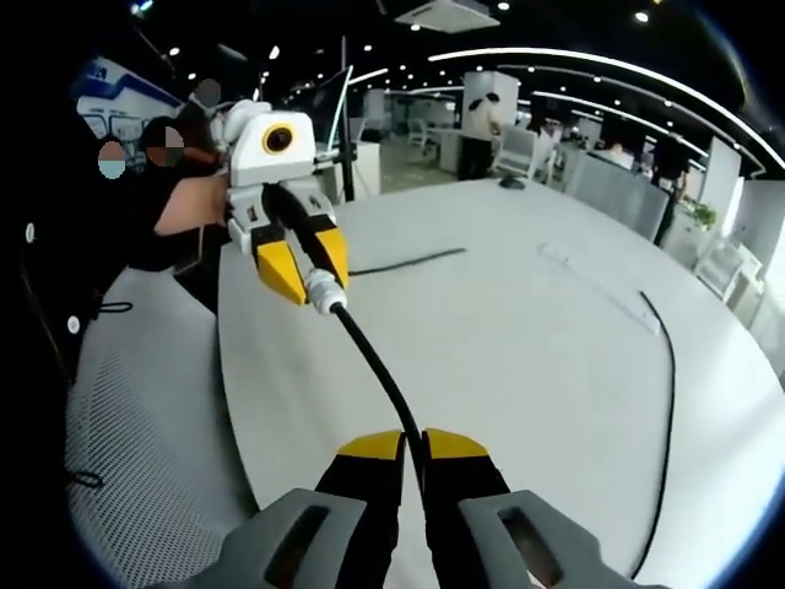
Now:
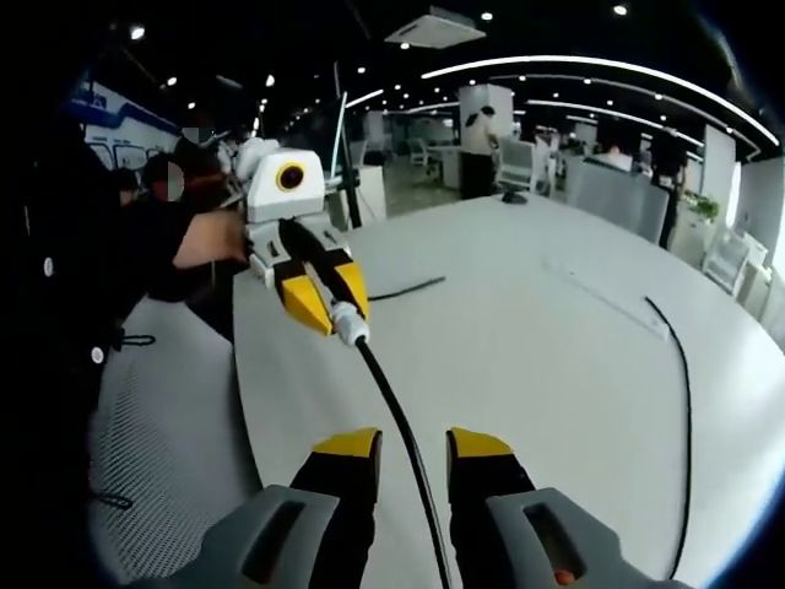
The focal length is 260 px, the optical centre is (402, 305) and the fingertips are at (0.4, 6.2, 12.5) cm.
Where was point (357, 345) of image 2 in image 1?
[335, 312]
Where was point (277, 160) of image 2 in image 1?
[265, 120]
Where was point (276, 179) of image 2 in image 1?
[263, 141]
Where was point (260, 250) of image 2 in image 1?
[240, 215]
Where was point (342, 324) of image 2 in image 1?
[317, 292]
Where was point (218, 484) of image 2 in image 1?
[201, 465]
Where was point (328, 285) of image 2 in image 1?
[308, 252]
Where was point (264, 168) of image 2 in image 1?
[251, 129]
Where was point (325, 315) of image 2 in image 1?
[299, 283]
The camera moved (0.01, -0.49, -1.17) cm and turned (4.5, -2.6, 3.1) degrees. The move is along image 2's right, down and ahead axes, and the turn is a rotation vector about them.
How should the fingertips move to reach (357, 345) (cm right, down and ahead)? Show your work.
Match in image 1: (335, 312)
Lens distortion: small
Corrected for the turn = (335, 312) rotated by (-4.5, 2.6, -3.1) degrees = (348, 336)
Shift in x = 348 - 357 = -9 px, too small to triangulate
Estimated depth ≈ 15.7 cm
Right of the camera = (x - centre x) * depth / focal length = (357 - 402) * 15.7 / 260 = -2.7 cm
Down from the camera = (y - centre y) * depth / focal length = (345 - 305) * 15.7 / 260 = 2.4 cm
From the fingertips = (right, down, depth) - fingertips = (-2.7, 2.4, 15.7) - (0.4, 6.2, 12.5) = (-3.1, -3.8, 3.2) cm
Between the fingers? no
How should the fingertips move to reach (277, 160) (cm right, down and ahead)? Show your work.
Match in image 1: (265, 120)
Lens distortion: too large to triangulate
Estimated depth ≈ 18.2 cm
Right of the camera ≈ -10.9 cm
Down from the camera ≈ -12.6 cm
From the fingertips = (right, down, depth) - fingertips = (-10.9, -12.6, 18.2) - (0.4, 6.2, 12.5) = (-11.3, -18.8, 5.7) cm
Between the fingers? no
